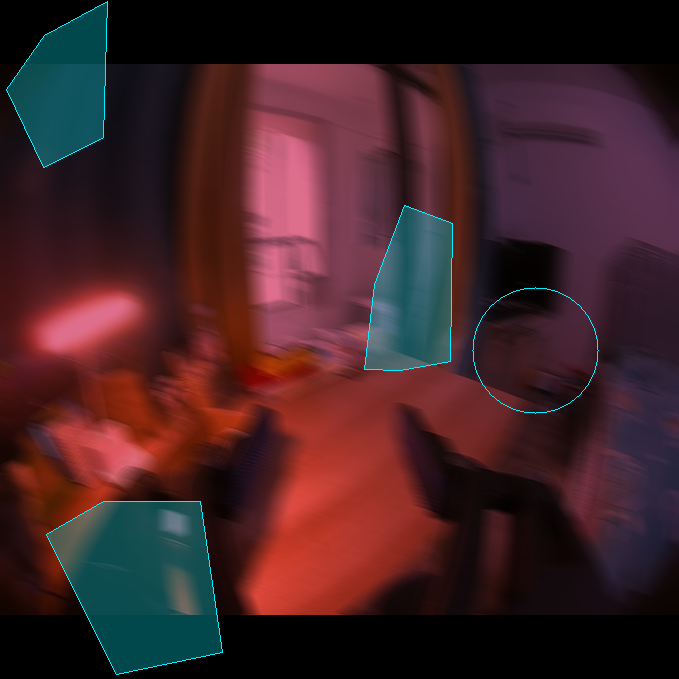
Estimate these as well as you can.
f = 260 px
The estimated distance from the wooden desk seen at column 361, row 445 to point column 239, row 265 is 18 inches.
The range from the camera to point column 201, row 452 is 15 inches.
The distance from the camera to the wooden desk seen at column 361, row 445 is 17 inches.
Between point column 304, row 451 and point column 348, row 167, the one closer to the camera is point column 304, row 451.
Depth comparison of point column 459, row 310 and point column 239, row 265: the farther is point column 459, row 310.
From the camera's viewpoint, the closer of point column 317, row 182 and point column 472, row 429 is point column 472, row 429.
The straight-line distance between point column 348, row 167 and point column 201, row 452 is 86 inches.
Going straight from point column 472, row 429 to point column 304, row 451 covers 13 inches.
